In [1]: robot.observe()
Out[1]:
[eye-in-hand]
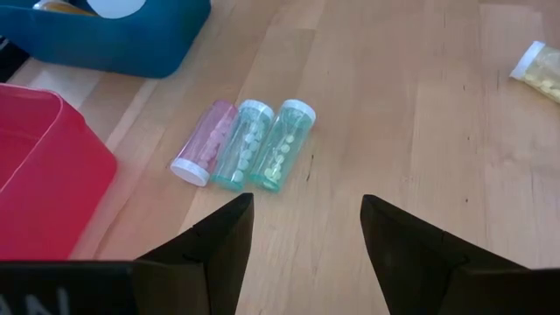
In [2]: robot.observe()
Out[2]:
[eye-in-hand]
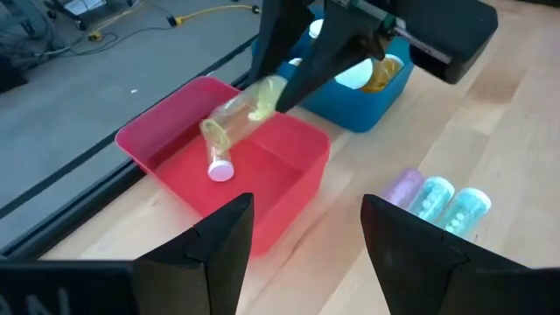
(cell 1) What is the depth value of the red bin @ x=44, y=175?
I'd estimate 15.9cm.
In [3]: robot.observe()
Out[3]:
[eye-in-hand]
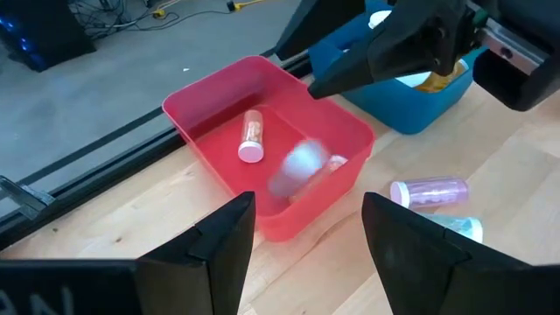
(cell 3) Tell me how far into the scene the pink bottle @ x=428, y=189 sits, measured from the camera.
Roughly 25.0cm from the viewpoint.
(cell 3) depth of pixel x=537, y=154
It's roughly 29.6cm from the lens.
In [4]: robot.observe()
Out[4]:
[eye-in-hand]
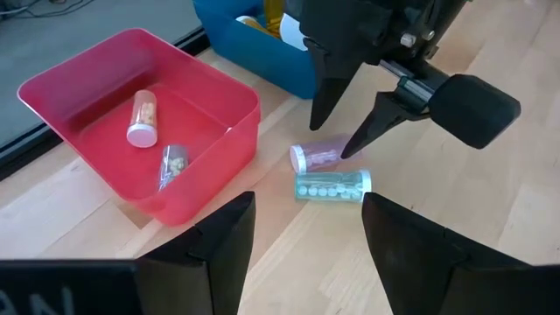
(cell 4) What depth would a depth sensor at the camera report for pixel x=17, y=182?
Pixel x=17, y=182 sits about 26.6cm away.
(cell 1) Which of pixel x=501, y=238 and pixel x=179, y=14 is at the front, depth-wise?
Should be pixel x=501, y=238.
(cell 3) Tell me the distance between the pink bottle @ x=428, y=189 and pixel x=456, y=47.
About 14.2cm, straight-line.
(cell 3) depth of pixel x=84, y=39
Around 210.7cm.
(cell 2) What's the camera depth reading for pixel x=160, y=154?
It's roughly 32.3cm from the lens.
